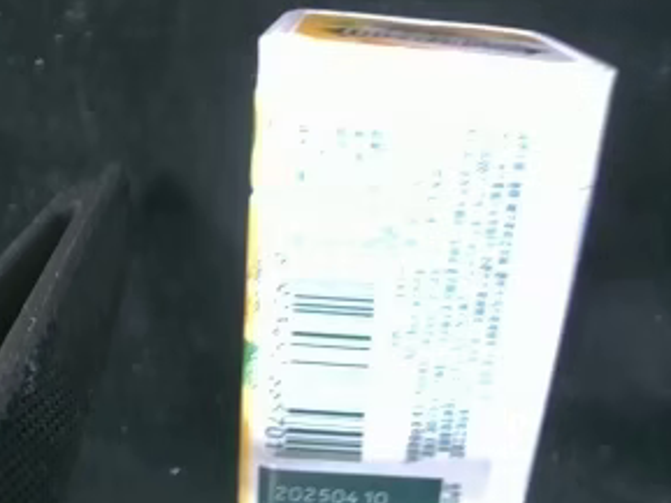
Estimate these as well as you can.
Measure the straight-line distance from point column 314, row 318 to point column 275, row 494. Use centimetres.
Around 2.8 cm
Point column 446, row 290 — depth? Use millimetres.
Around 90 mm
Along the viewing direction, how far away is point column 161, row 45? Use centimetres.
Around 11.8 cm
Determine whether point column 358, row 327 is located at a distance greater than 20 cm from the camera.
No
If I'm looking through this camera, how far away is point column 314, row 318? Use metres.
Around 0.092 m
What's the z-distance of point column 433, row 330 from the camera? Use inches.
Around 3.6 in
